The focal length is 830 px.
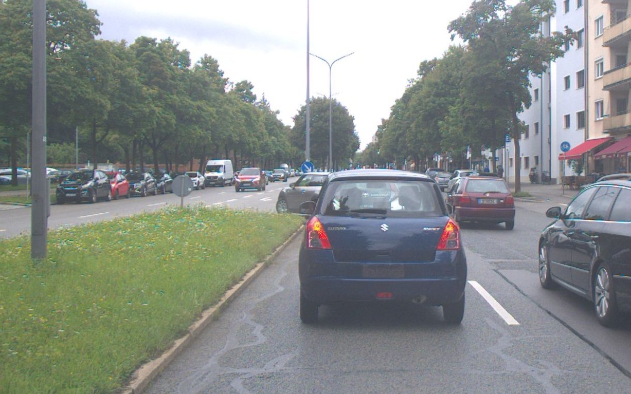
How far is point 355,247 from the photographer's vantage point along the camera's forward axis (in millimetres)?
7875

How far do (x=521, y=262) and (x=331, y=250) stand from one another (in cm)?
686

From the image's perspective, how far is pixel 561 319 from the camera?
27.8 ft

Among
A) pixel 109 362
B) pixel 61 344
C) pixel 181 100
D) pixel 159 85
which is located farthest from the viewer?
pixel 181 100

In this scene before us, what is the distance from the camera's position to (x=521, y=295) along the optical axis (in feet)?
32.7

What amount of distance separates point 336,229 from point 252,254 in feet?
15.4

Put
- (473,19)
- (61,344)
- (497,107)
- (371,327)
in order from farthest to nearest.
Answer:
(497,107) → (473,19) → (371,327) → (61,344)

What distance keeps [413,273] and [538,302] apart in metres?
2.46

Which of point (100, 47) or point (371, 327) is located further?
point (100, 47)

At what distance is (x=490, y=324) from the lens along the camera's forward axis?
814cm

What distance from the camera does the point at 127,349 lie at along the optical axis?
6.23 metres

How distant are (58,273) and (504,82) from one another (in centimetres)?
3983

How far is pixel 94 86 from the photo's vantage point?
4457 centimetres

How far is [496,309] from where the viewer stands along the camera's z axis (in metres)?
9.15

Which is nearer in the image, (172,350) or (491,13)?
(172,350)

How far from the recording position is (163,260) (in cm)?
1158

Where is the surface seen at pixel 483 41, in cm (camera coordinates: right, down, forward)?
(953, -844, 4640)

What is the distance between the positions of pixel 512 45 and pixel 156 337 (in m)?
41.2

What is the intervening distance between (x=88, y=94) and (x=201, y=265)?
116 feet

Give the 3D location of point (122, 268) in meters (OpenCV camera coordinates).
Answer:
(-2.31, 0.82, 10.26)

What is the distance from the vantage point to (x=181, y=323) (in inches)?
285

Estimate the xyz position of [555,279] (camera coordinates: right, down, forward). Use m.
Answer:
(3.06, 1.00, 10.44)
